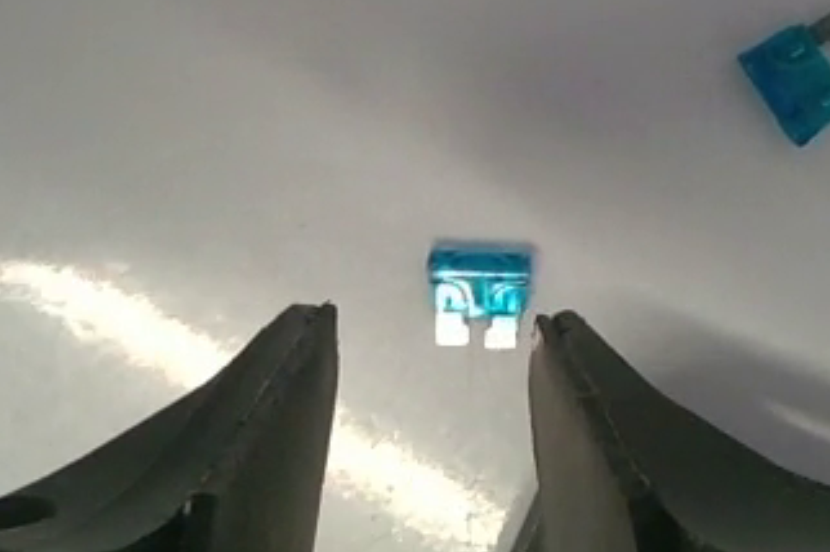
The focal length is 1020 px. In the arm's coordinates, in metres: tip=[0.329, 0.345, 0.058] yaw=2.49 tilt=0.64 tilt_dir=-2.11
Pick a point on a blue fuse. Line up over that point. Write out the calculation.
Blue fuse: at (480, 279)
Spot straight below the gripper: (440, 248)
Offset right in the image ≈ 0.008 m
Offset up in the image ≈ -0.007 m
Image right, in the arm's axes = (cos(yaw), sin(yaw)) = (cos(2.49), sin(2.49)) = (-0.795, 0.606)
Image up, in the arm's axes = (-sin(yaw), cos(yaw)) = (-0.606, -0.795)
Move = offset right × image right + offset up × image up = 0.008 × (-0.795, 0.606) + (-0.007) × (-0.606, -0.795) = (-0.002, 0.010) m
Goal = tip + move = (0.329, 0.345) + (-0.002, 0.010) = (0.327, 0.355) m
Distance to move = √((-0.002)² + 0.010²) = 0.010 m
Lined up before moving (within 0.02 m)? 0.010 < 0.02, so yes
